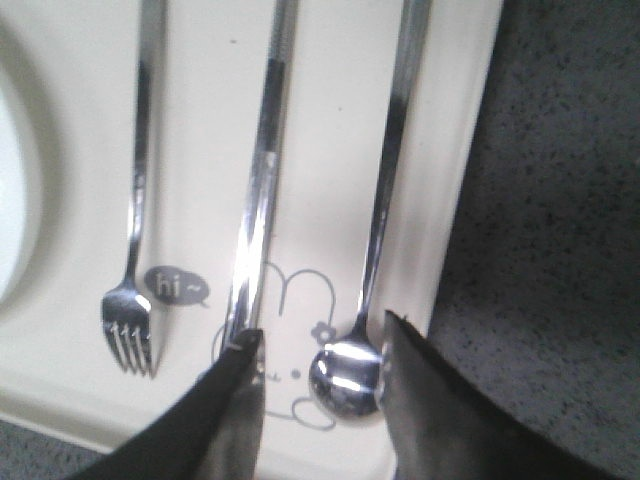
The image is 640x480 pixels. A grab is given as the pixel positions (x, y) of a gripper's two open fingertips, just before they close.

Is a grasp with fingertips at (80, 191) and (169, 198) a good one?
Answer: No

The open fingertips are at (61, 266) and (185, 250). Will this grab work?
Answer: No

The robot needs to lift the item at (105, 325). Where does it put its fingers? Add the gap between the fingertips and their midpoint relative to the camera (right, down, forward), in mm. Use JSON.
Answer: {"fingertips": [[90, 303], [177, 306]], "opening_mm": 44, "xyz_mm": [-84, 35, 226]}

